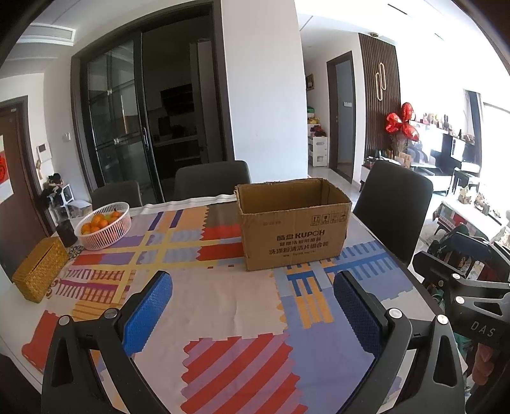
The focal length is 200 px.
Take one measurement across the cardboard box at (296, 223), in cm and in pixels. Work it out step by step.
Real size ≈ 20.7 cm
Edge pixels: (290, 180), (302, 263)
Size in the image = √((302 − 290)² + (263 − 180)²) = 84 px
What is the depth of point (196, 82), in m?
1.377
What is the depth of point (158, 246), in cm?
53.5
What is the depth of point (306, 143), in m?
1.480
